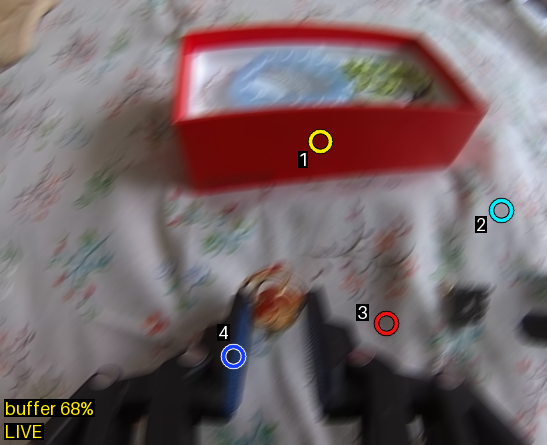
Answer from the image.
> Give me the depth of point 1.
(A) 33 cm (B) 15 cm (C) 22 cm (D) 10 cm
B
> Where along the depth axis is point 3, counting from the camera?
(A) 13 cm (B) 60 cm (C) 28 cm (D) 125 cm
A
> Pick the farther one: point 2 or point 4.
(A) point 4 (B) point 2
B
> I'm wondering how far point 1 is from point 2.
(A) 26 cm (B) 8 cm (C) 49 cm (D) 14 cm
D
